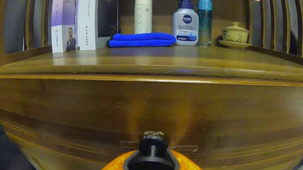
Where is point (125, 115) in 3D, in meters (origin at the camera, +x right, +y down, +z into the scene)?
(-0.023, 0.030, 0.131)

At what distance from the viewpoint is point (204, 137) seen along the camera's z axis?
0.130 meters

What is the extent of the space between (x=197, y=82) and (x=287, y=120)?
12.0cm

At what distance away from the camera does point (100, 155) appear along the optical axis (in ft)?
0.495

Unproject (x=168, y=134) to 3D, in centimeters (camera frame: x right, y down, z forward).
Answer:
(1.5, 5.0, 13.2)

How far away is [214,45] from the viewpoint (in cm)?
43.3

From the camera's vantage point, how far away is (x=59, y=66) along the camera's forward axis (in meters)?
0.139

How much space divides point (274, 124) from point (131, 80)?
150 mm

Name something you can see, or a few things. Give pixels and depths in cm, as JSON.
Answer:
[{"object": "knob", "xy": [153, 145], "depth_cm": 12.6}]

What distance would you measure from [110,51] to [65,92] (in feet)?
0.438

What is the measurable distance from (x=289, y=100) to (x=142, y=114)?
147 mm

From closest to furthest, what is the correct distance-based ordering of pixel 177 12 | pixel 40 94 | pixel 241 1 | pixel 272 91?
pixel 272 91 → pixel 40 94 → pixel 177 12 → pixel 241 1

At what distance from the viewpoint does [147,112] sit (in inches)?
5.05

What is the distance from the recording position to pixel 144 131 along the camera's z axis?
13.4 cm

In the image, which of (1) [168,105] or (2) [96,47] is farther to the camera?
(2) [96,47]

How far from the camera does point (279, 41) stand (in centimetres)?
26.0

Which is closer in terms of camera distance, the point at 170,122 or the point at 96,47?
the point at 170,122

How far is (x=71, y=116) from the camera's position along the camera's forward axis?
0.139 meters
